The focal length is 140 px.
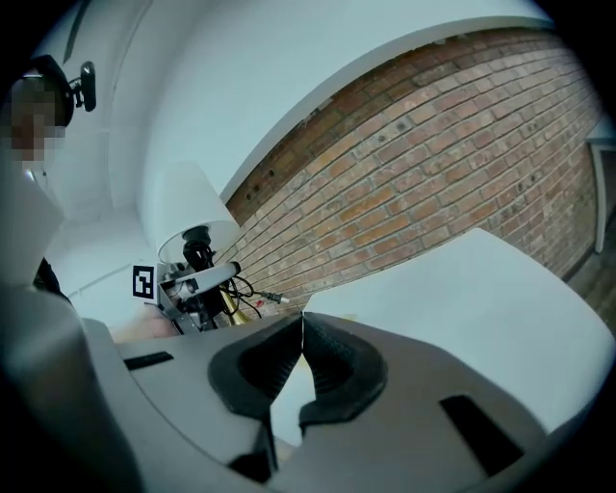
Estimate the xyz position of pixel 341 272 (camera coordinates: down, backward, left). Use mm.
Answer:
(131, -667, -157)

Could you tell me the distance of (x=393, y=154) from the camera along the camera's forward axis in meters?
0.422

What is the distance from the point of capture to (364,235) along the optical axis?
56.7cm

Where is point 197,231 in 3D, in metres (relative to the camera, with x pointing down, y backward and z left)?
(-0.021, -0.212, 0.186)

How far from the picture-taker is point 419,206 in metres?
0.444

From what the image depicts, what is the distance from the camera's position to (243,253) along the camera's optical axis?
2.978 ft

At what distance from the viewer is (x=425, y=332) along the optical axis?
0.778ft

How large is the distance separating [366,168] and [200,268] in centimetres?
57.5

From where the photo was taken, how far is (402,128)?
37.3 centimetres

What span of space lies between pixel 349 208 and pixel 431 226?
32.4 cm

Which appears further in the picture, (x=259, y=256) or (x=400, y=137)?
(x=259, y=256)

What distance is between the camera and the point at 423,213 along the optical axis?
0.446 metres

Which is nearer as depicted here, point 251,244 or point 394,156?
point 394,156

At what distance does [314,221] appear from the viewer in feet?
2.084

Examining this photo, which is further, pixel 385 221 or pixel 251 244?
pixel 251 244

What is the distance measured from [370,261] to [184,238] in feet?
2.036

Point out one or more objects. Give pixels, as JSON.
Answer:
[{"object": "lamp", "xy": [198, 217]}]

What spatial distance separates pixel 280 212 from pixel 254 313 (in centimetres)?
91.9
